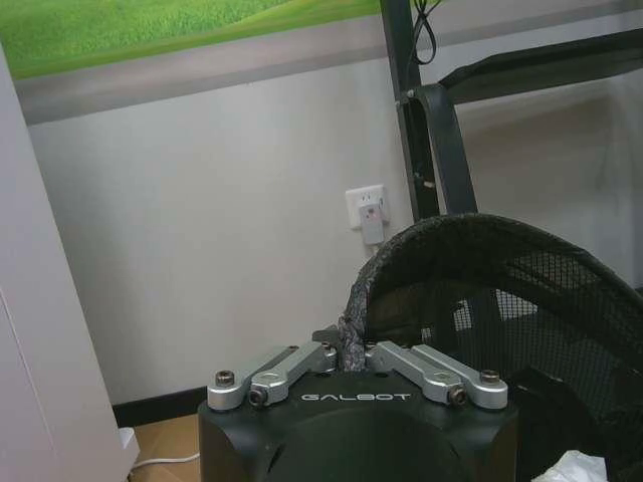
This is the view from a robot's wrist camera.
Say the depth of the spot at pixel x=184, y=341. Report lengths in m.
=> around 0.878 metres
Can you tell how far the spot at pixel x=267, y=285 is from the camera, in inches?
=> around 34.2 inches
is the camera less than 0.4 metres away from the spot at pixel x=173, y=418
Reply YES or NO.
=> NO
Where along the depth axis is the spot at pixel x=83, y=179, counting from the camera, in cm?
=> around 80.6 centimetres
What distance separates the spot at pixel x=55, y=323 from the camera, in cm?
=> around 54.0 centimetres
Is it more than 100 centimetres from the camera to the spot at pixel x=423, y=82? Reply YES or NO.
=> NO
